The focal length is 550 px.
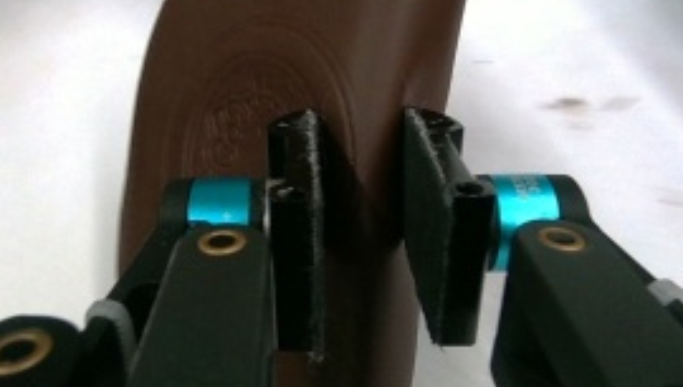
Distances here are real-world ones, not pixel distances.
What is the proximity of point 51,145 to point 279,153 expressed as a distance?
14.5 centimetres

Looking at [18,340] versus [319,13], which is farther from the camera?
[319,13]

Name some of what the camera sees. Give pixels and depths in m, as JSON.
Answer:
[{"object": "embossed case", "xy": [312, 24], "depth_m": 0.115}]

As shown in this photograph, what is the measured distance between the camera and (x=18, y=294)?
0.17 meters

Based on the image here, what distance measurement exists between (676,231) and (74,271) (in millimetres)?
177

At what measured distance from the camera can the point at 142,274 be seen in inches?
3.02

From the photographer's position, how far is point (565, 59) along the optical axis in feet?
0.60

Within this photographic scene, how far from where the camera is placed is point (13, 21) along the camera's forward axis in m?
0.25

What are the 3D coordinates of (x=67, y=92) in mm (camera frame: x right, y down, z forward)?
(-113, -42, 219)

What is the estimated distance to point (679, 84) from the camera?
170mm

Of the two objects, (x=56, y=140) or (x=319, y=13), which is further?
(x=56, y=140)

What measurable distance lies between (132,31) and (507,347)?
0.686 feet

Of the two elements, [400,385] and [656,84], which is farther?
[656,84]

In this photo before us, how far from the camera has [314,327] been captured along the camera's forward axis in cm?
9.0

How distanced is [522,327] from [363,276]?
0.04 metres

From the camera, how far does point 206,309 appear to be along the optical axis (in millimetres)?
62

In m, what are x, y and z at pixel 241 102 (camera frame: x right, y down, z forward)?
(-0.023, -0.021, 0.124)

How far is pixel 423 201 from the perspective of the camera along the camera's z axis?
0.09 m
